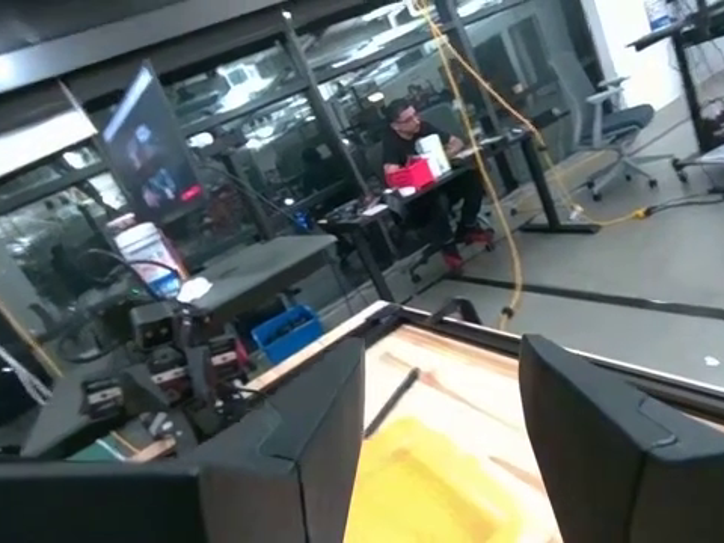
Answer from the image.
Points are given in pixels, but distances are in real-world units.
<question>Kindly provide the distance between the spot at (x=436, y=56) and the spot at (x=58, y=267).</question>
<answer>My estimate is 11.5 ft.</answer>
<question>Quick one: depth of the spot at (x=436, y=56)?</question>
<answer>Around 14.6 ft.</answer>
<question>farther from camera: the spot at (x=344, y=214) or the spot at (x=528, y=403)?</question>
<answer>The spot at (x=344, y=214) is further.</answer>
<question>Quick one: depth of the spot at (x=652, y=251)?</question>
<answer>8.5 ft.</answer>
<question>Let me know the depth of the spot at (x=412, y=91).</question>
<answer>14.3 ft.</answer>
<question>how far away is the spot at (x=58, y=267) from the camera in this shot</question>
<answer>10.9 ft or so.</answer>
